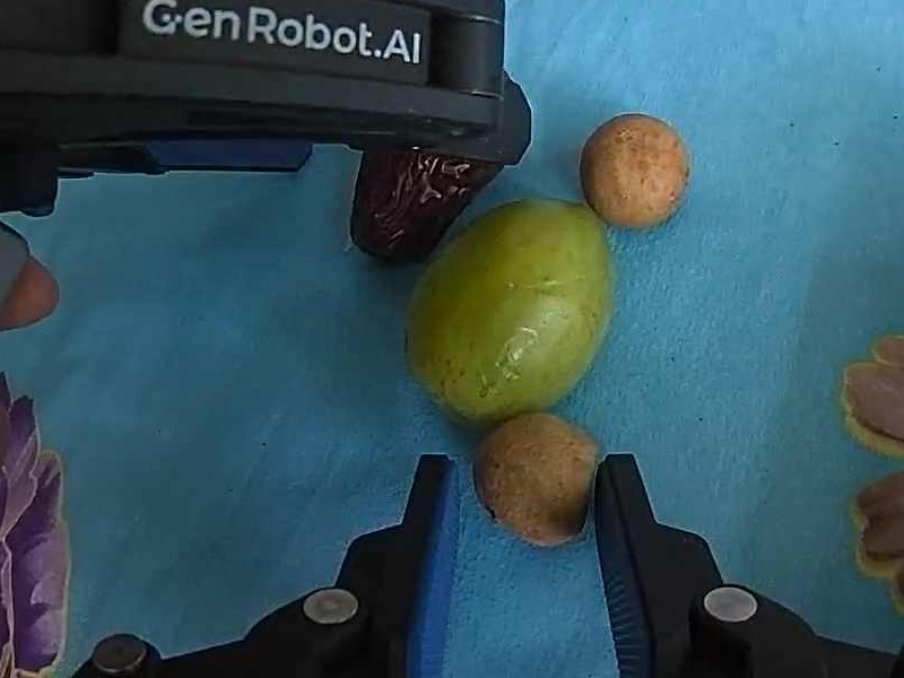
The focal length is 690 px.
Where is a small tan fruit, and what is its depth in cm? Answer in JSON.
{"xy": [531, 471], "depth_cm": 11.7}
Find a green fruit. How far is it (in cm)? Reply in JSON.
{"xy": [512, 303], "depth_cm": 12.6}
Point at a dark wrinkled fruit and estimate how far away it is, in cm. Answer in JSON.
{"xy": [406, 197], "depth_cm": 16.0}
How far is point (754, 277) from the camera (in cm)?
14.6
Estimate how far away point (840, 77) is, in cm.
16.7
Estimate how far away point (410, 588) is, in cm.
8.3
